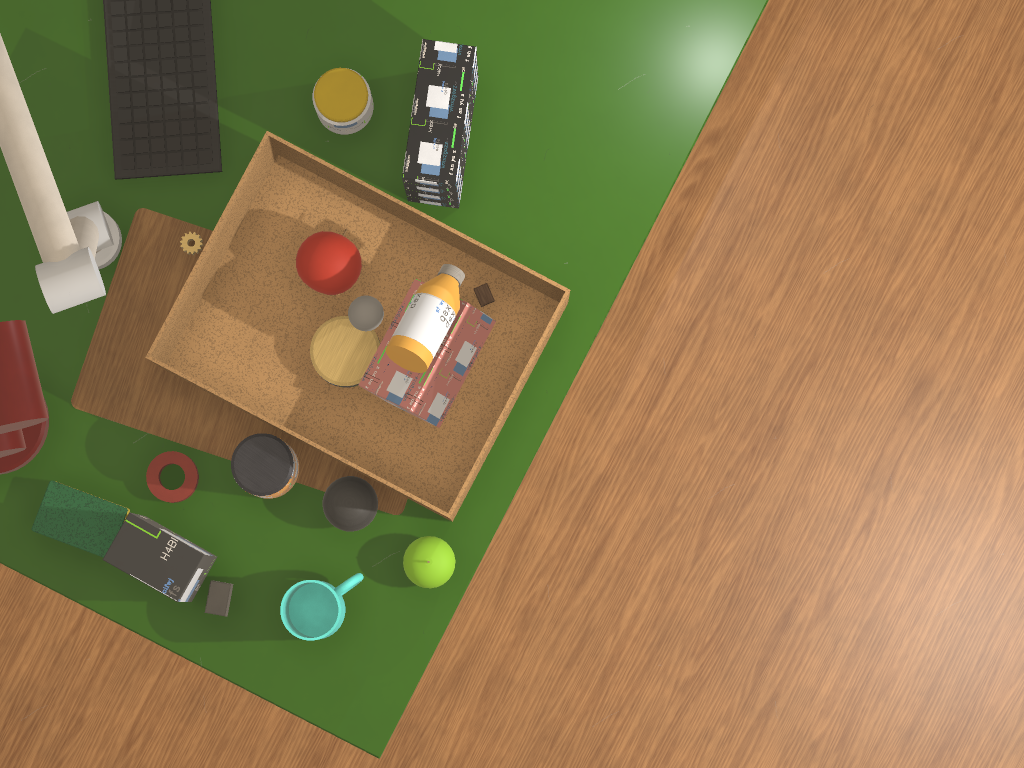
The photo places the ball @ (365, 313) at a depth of 3.94 metres.
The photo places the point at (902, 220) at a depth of 4.69 metres.
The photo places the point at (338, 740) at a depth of 4.64 metres.
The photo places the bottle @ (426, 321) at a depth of 3.85 metres.
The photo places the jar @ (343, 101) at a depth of 3.93 metres.
